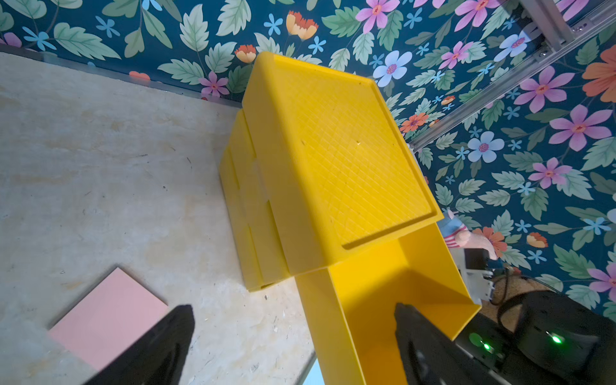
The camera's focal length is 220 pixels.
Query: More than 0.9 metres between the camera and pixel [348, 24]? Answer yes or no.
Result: no
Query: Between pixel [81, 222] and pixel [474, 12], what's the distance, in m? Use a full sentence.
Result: A straight line from pixel [81, 222] to pixel [474, 12] would be 0.749 metres long.
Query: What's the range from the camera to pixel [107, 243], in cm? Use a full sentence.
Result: The camera is separated from pixel [107, 243] by 27.6 centimetres.
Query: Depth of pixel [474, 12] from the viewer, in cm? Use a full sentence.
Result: In camera coordinates, pixel [474, 12] has a depth of 42.9 centimetres.
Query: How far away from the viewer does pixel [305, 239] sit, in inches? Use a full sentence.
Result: The distance between the lens and pixel [305, 239] is 7.2 inches.
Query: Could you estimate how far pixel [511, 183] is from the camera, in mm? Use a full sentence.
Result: The depth of pixel [511, 183] is 607 millimetres.
